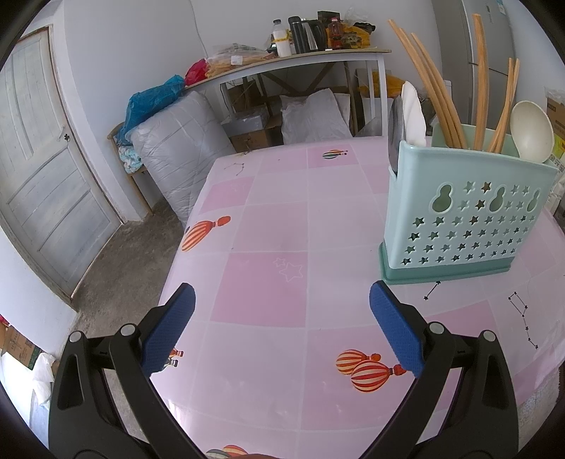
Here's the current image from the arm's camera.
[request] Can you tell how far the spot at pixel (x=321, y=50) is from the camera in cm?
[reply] Approximately 82.0 centimeters.
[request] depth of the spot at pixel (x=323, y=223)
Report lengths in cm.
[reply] Approximately 29.6 centimeters.
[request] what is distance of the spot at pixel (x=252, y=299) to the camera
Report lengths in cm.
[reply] Approximately 23.1 centimeters.
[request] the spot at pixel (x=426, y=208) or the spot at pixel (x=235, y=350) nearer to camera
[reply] The spot at pixel (x=426, y=208).
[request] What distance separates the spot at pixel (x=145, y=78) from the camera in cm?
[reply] Approximately 114.8 centimeters.
